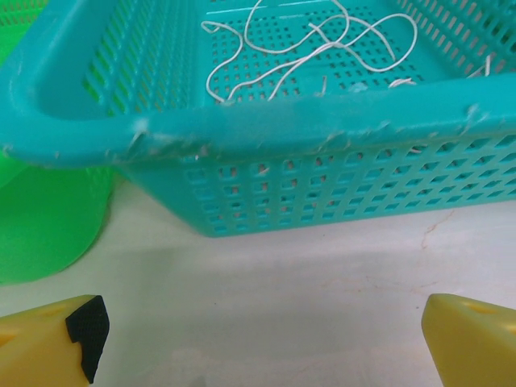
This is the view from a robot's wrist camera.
How would the gripper need to translate, in its own coordinates, for its tips to touch the teal basket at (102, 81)? In centimetres, please. Your fingertips get to the teal basket if you move the hand 6.3 cm left, 5.8 cm up and 6.0 cm forward.
